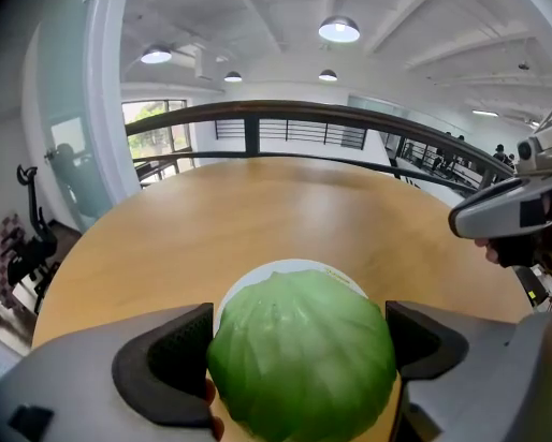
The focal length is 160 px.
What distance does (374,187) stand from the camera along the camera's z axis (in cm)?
41.8

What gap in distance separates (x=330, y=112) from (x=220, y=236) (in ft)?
2.05

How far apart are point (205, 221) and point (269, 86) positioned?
6257 millimetres

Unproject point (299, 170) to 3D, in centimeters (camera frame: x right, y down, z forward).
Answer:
(7.5, -17.2, 52.7)

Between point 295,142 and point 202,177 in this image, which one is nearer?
point 202,177

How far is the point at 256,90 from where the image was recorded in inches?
186.68

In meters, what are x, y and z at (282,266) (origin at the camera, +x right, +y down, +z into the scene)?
(0.008, 0.055, 0.189)

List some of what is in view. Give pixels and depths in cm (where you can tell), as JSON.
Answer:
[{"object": "bench", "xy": [280, 210], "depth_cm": 30.9}, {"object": "cabbage", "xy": [303, 358]}, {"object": "dish", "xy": [280, 266], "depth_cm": 18.9}]

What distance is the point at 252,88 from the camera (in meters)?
4.70

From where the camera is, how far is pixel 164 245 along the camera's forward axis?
0.771ft

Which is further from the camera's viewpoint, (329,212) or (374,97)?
(374,97)

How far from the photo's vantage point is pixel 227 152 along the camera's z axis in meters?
0.78

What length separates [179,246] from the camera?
23.3 centimetres

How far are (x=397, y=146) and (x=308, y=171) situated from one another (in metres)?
6.75

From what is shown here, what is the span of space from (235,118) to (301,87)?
5582 millimetres

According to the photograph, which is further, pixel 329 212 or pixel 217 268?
pixel 329 212

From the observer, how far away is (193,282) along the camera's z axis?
0.18m

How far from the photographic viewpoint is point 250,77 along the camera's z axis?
4.48 meters
